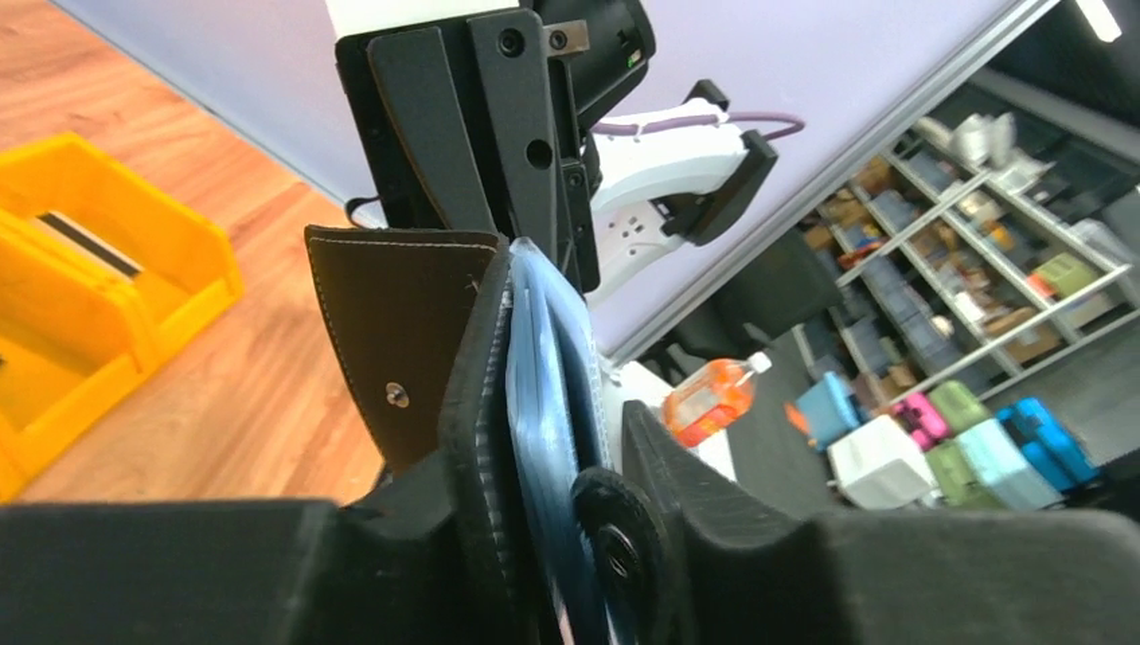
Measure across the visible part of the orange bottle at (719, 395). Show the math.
Actual size: about 9.7 cm
Opposite edges: (700, 369), (736, 418)
Apparent size = sqrt((736 - 700)^2 + (418 - 369)^2) = 61 px
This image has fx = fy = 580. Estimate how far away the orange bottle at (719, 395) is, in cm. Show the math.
Distance = focal length * actual size / apparent size = 580 * 9.7 / 61 = 92.2 cm
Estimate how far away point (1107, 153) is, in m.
4.310
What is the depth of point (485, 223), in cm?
16.6
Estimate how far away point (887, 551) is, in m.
0.033
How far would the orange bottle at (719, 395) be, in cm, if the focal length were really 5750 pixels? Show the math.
Distance = focal length * actual size / apparent size = 5750 * 9.7 / 61 = 914.3 cm
